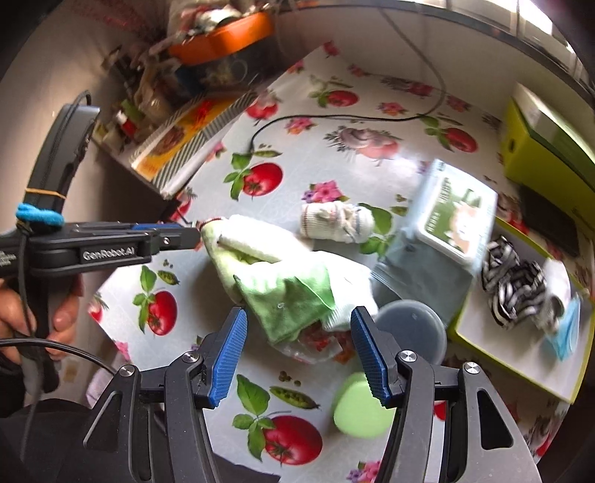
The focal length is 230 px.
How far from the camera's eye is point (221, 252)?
0.24 metres

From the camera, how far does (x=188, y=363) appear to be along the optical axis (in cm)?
7.2

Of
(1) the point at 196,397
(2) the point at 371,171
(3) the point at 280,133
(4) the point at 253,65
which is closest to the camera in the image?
(1) the point at 196,397

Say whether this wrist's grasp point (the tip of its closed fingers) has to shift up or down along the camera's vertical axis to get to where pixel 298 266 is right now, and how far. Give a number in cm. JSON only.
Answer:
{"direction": "up", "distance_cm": 2.3}

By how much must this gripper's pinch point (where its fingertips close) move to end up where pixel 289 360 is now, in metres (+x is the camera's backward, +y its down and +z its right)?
(-0.097, 0.079, -0.009)

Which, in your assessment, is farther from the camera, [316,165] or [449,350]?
[316,165]

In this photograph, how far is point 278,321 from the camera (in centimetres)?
20.7

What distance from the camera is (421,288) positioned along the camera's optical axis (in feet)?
0.63

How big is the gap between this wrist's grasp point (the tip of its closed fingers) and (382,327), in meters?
0.08

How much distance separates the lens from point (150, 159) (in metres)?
0.48

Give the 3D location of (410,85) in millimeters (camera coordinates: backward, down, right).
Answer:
(-365, -376, 255)

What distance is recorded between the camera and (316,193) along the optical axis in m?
0.30

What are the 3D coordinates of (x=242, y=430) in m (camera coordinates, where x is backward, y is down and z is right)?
(-0.201, 0.206, -0.063)

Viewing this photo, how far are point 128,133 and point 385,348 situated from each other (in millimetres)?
857

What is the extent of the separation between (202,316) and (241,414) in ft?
0.44

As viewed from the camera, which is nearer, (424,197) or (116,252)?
(116,252)

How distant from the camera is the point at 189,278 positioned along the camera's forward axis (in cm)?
29.8

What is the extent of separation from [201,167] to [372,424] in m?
0.45

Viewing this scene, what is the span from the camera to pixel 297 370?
22.0cm

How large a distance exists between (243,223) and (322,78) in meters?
0.40

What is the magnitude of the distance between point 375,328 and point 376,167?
0.27m

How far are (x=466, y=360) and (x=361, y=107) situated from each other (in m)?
0.44

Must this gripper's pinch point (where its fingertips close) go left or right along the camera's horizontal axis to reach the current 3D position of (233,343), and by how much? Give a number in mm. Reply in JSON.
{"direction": "left", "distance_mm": 30}

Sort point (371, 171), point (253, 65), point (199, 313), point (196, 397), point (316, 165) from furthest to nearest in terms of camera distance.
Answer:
point (253, 65)
point (316, 165)
point (371, 171)
point (199, 313)
point (196, 397)

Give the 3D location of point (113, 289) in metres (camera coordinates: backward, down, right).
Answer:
(-0.292, 0.063, -0.311)

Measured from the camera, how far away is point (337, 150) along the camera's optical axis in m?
0.33

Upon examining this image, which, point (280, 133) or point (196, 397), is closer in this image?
point (196, 397)
